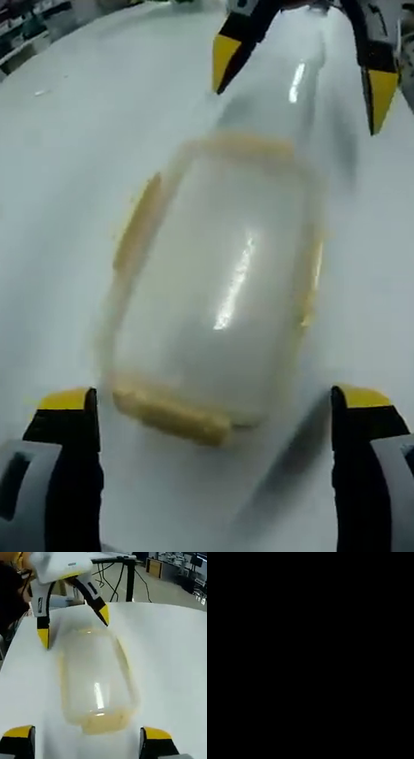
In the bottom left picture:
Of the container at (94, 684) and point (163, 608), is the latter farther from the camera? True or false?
True
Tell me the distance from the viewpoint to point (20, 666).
~8.3 inches
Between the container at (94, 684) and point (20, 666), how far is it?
~6.0 inches
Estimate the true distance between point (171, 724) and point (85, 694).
~5.4 inches
